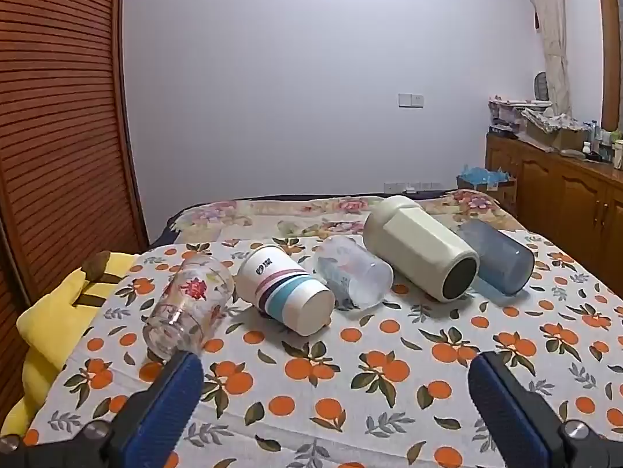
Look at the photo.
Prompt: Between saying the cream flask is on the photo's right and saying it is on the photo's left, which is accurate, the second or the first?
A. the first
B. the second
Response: A

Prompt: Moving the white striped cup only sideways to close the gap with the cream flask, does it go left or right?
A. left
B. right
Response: B

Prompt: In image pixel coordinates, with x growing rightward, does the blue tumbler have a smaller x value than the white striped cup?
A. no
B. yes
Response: A

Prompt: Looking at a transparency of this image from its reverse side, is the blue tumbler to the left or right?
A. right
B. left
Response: B

